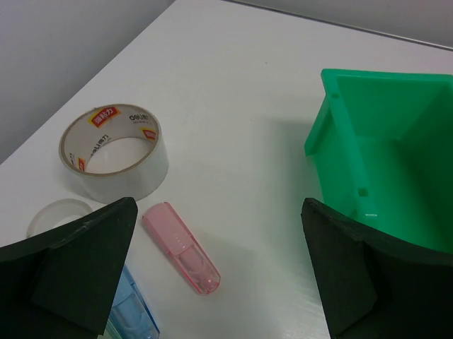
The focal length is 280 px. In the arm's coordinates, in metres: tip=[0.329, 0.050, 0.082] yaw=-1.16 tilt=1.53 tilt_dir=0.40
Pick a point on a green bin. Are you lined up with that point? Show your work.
Green bin: at (389, 162)
Spot straight below the gripper: (217, 260)
Gap right in the image ≈ 0.179 m
Gap up in the image ≈ 0.104 m
Image right, in the arm's axes = (cos(yaw), sin(yaw)) = (cos(-1.16), sin(-1.16)) = (0.399, -0.917)
Image up, in the arm's axes = (-sin(yaw), cos(yaw)) = (0.917, 0.399)
Move = gap right · image right + gap up · image up = 0.179 · (0.399, -0.917) + 0.104 · (0.917, 0.399) = (0.167, -0.123) m
Goal = tip + move = (0.329, 0.050) + (0.167, -0.123) = (0.496, -0.073) m
Distance to move = √(0.167² + (-0.123)²) = 0.207 m
Lined up (within 0.02 m)? 0.207 ≥ 0.02, so no
